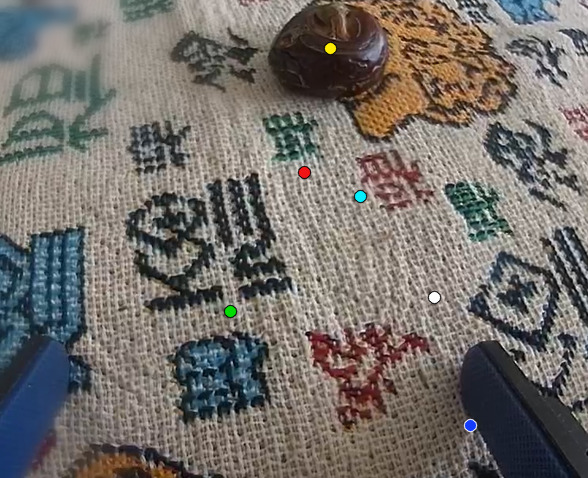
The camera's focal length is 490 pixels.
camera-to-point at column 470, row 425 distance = 10.7 centimeters
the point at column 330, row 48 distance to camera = 15.0 centimeters
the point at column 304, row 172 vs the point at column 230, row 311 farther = the point at column 304, row 172
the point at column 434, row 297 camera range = 12.6 centimeters
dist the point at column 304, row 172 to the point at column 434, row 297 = 5.4 centimeters
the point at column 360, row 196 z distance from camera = 14.4 centimeters
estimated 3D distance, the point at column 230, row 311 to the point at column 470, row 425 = 6.6 centimeters
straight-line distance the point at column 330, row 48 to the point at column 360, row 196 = 5.0 centimeters
